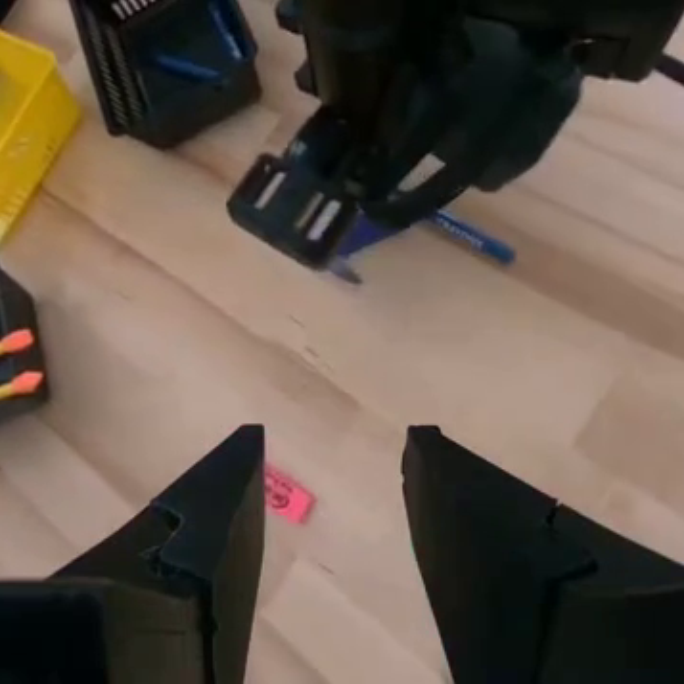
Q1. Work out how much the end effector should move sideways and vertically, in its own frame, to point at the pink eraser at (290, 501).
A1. 0.6 cm left / 15.9 cm down.

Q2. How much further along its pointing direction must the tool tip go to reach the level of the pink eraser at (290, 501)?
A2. 21.4 cm.

